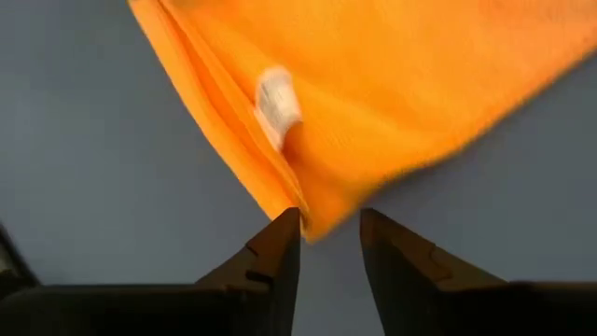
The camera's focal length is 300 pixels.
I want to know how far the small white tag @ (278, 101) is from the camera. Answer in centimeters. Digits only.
12.2
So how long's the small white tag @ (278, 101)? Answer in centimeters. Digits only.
3.2
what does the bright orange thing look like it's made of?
some kind of fabric
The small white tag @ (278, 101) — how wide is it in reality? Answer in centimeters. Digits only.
2.0
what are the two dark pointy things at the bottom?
gripper fingers
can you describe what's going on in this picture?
a bright orange cloth with a small white tag lies on a plain grey surface. the dark jaws of a gripper reach in from the bottom, on either side of the cloth's corner. the picture is a bit blurry.
